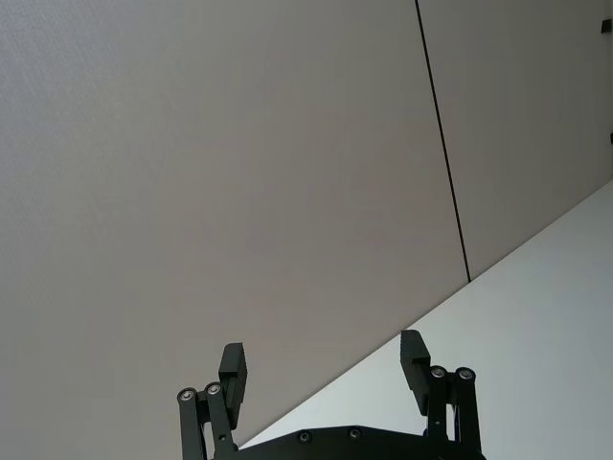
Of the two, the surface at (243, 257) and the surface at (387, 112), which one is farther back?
The surface at (387, 112)
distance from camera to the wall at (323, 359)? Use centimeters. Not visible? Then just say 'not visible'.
39.4cm
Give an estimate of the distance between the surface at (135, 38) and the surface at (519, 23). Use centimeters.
47.1cm
